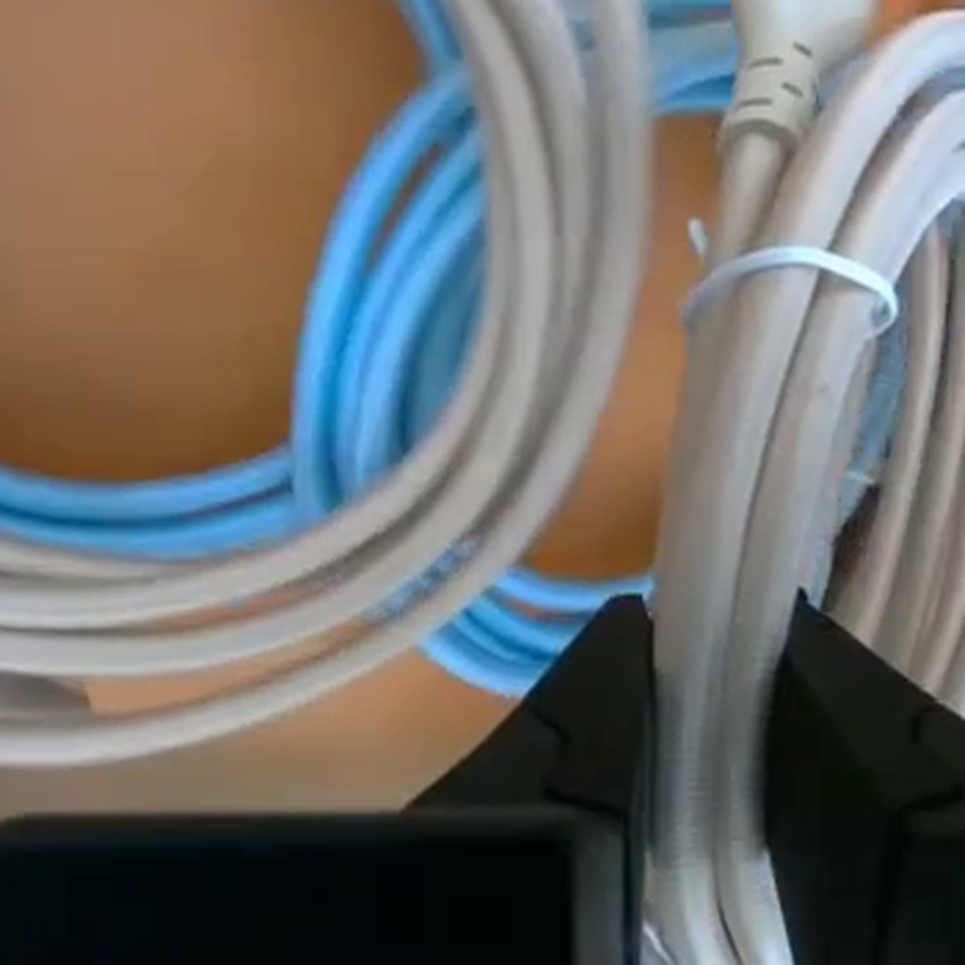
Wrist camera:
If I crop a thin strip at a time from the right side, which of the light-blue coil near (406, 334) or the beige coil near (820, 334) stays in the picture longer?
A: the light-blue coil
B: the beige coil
A
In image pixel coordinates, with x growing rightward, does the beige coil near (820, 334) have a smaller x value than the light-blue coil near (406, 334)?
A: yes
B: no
B
